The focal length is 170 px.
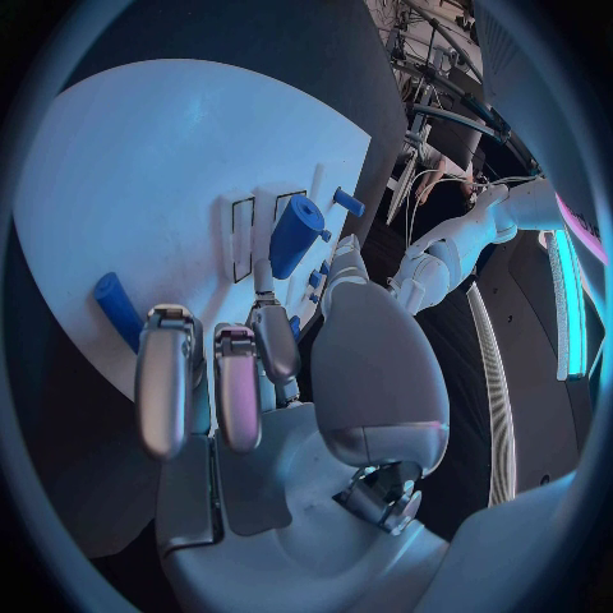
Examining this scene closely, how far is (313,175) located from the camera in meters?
0.16

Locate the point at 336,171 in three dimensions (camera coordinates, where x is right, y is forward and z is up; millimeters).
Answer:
(43, 190, 135)

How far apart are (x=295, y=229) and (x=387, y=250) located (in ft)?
6.60

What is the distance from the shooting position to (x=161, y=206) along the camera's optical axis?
6.5cm

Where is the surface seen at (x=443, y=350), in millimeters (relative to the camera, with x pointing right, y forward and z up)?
(1268, 1222, -322)

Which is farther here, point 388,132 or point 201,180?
point 388,132

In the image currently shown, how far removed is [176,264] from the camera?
89mm

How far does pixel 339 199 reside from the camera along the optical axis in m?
0.21

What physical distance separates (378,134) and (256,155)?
0.997ft

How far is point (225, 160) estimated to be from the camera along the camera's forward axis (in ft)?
0.27

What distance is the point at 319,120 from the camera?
0.12m

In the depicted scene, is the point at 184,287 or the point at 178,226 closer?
the point at 178,226

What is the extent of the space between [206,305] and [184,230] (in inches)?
2.27

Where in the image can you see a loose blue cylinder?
(116, 308)

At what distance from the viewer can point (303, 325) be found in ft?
1.49

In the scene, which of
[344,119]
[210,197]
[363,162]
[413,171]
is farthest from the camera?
[413,171]

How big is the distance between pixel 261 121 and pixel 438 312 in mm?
2081

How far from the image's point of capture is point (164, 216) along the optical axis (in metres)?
0.07
